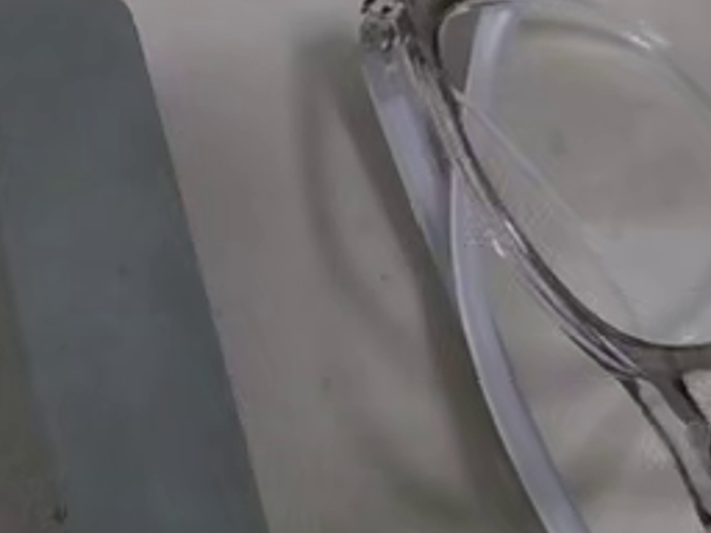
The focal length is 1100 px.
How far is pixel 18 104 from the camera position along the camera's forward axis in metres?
0.118

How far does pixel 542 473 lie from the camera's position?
126 mm

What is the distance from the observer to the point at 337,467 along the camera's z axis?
133mm

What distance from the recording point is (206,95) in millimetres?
144

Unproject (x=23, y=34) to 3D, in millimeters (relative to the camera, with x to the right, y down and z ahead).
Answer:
(-37, -26, 120)

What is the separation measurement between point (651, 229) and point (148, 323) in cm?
6.2

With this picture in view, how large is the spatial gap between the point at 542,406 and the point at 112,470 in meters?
0.052

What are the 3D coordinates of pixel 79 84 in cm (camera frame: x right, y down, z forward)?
(-3.1, -2.0, 12.1)

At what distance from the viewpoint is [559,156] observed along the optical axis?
13.8 centimetres

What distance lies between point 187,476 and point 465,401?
0.126 feet

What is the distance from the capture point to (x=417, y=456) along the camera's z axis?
13.3 centimetres

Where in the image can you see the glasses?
(604,229)

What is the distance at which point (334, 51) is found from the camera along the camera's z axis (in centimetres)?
14.4

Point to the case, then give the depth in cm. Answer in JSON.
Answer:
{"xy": [118, 392], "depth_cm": 11.3}

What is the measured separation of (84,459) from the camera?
110 mm

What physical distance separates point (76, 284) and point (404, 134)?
47 millimetres
